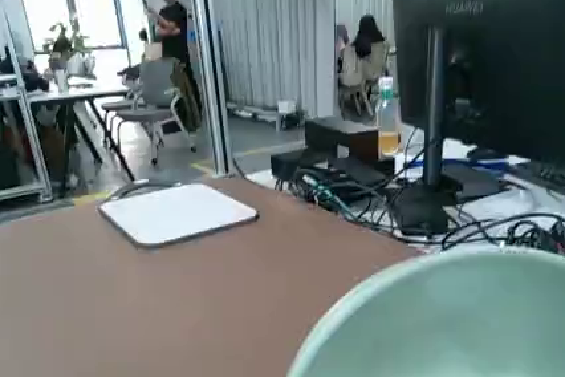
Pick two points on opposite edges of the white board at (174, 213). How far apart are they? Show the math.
Physical size: about 24.2 cm
Opposite edges: (118, 226), (236, 200)
Apparent size = sqrt((236 - 118)^2 + (226 - 200)^2) = 121 px
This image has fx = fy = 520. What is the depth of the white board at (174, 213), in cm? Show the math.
Distance = focal length * physical size / apparent size = 520 * 24.2 / 121 = 104.0 cm
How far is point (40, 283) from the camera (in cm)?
78.1
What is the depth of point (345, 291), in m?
0.716
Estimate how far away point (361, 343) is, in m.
0.166
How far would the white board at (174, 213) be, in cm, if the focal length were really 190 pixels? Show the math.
Distance = focal length * physical size / apparent size = 190 * 24.2 / 121 = 38.0 cm
